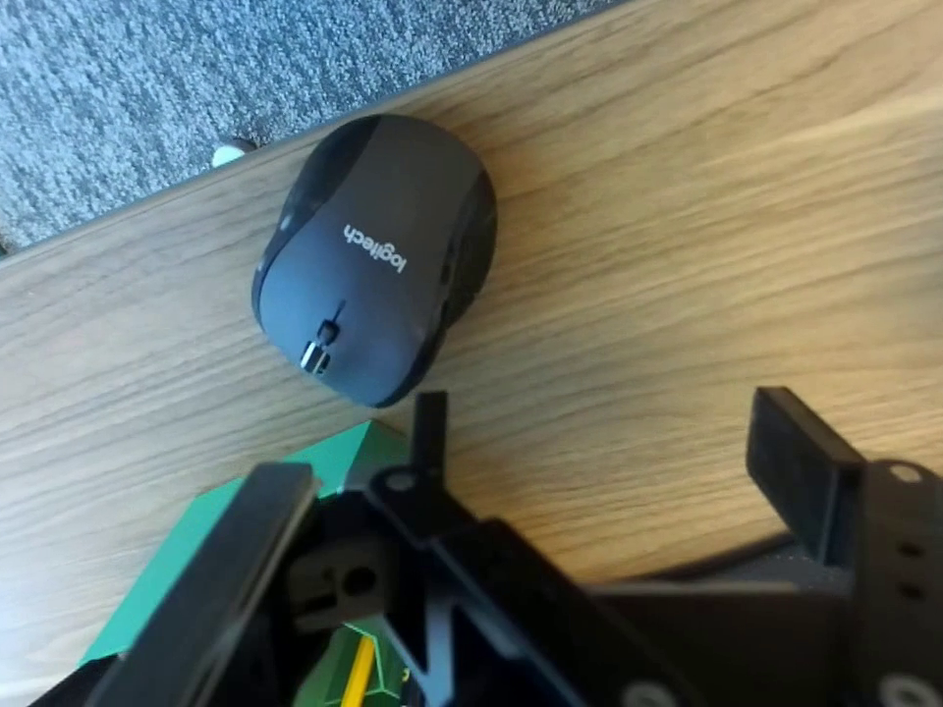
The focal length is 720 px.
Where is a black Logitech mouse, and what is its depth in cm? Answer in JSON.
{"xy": [371, 273], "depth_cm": 21.4}
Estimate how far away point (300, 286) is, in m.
0.225
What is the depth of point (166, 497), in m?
0.329
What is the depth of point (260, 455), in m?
0.307
